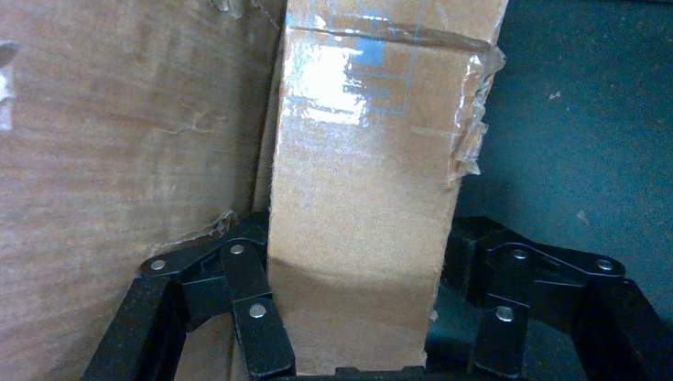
**Estimate how far from the lens the spot at pixel [325, 339] is.**
approximately 5.0 inches

**Is the cardboard box @ [372, 146] out past 3 inches from the camera? (yes/no)**
yes

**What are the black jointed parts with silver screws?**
They are the fingers of a robotic gripper.

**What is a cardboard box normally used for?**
Packing, storing or shipping things

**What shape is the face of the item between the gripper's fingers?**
It is roughly a long rectangle.

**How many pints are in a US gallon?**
8 pints

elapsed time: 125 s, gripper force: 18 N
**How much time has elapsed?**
125 s

